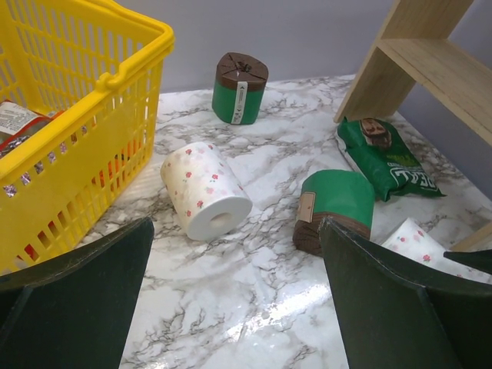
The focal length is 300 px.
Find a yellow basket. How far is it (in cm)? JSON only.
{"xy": [82, 58], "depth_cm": 46.8}
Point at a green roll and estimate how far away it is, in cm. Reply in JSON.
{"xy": [241, 76], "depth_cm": 59.9}
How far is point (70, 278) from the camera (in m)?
0.081
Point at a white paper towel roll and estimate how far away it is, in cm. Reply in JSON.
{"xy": [211, 201], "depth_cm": 40.8}
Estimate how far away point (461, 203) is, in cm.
65.5
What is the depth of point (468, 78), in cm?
54.7
